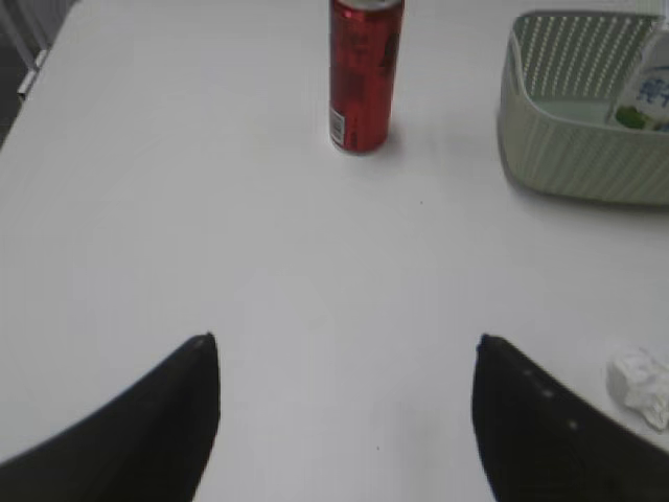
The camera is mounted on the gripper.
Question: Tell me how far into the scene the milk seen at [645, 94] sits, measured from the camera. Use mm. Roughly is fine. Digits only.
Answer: 447

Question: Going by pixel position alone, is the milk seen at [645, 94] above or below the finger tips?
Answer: above

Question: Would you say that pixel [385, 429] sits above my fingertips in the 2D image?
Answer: no

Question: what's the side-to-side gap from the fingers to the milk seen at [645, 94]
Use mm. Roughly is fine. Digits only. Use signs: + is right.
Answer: +262

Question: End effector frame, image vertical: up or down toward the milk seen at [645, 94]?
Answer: up

